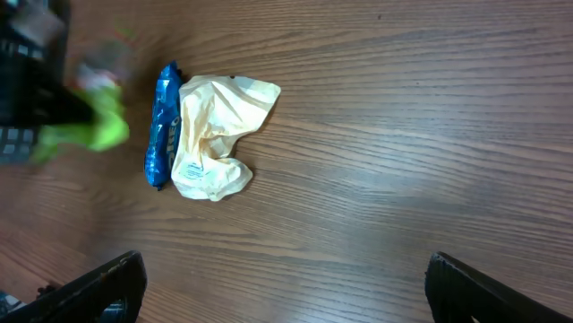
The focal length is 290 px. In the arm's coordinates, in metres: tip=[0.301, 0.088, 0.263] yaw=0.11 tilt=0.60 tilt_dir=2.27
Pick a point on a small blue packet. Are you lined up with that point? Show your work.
Small blue packet: pixel (166, 121)
Going straight down, the gripper lands at: (365, 201)
Offset right in the picture ≈ -0.273 m
Offset up in the picture ≈ 0.108 m
Picture right, in the arm's axes = (cos(yaw), sin(yaw)) = (cos(0.11), sin(0.11)) = (0.994, 0.110)
Picture up, in the arm's axes = (-sin(yaw), cos(yaw)) = (-0.110, 0.994)
Move = offset right × picture right + offset up × picture up = -0.273 × (0.994, 0.110) + 0.108 × (-0.110, 0.994) = (-0.283, 0.077) m
Goal = tip + move = (0.301, 0.088) + (-0.283, 0.077) = (0.018, 0.165) m
Length of the move = √((-0.283)² + 0.077²) = 0.293 m
Lined up (within 0.02 m)? 0.293 ≥ 0.02, so no
